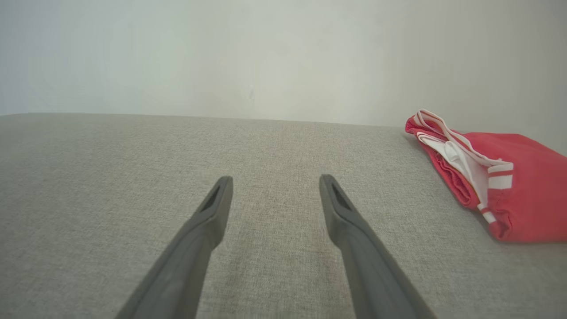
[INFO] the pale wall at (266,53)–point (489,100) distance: 47.3 centimetres
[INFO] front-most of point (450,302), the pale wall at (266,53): Point (450,302)
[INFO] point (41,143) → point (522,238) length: 48.7 centimetres
